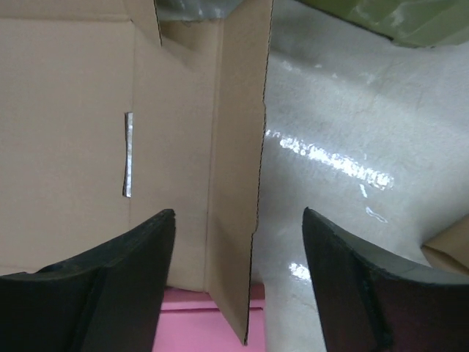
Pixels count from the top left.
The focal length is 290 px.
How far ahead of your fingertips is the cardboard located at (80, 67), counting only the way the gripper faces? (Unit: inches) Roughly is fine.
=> 4 inches
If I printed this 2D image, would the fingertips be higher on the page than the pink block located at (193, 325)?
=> yes
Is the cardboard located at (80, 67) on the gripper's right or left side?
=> left
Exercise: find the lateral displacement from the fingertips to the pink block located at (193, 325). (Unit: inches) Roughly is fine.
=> 1 inch to the left
